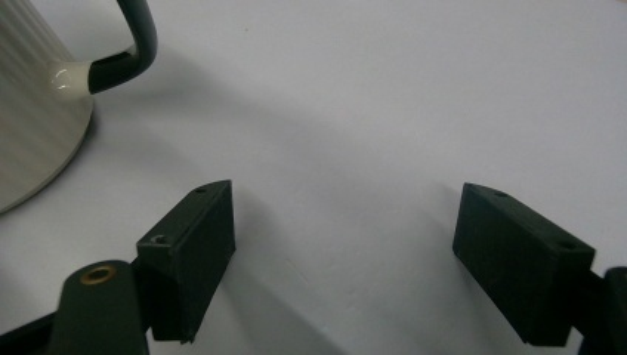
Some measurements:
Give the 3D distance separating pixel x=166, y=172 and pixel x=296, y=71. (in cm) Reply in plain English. The vector from pixel x=166, y=172 to pixel x=296, y=71 has a length of 6.9 cm.
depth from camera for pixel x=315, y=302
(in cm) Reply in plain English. Pixel x=315, y=302 sits 9.4 cm from the camera.
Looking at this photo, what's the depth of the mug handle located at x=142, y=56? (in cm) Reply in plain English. The estimated depth of the mug handle located at x=142, y=56 from the camera is 9.8 cm.
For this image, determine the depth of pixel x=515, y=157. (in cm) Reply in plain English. Pixel x=515, y=157 is at a depth of 12.0 cm.
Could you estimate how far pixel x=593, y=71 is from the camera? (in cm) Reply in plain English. The range from the camera to pixel x=593, y=71 is 14.3 cm.
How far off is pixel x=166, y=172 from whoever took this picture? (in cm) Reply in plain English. Pixel x=166, y=172 appears at a camera distance of 11.6 cm.
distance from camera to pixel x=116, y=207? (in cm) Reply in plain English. The camera is separated from pixel x=116, y=207 by 10.9 cm.
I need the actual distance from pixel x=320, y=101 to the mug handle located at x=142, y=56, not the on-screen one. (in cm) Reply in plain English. The Euclidean distance from pixel x=320, y=101 to the mug handle located at x=142, y=56 measures 6.6 cm.
